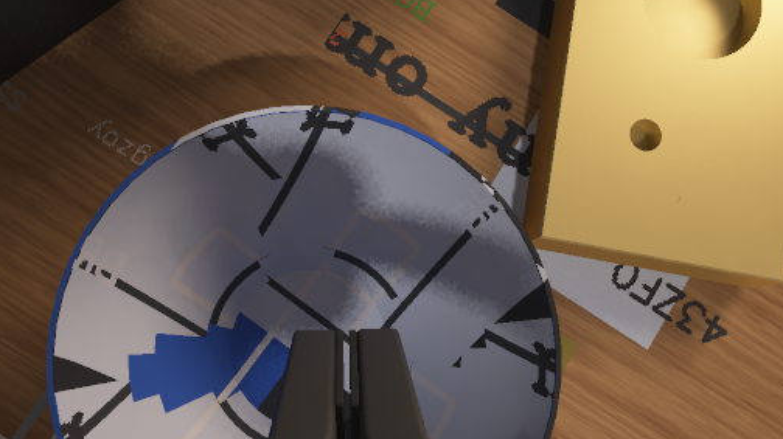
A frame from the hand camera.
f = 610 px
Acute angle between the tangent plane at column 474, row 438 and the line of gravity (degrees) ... 35
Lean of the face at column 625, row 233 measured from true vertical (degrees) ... 90
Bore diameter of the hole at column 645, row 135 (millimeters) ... 9
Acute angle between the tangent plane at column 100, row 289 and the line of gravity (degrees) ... 30
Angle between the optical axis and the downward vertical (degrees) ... 13
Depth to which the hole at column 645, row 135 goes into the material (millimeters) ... 6
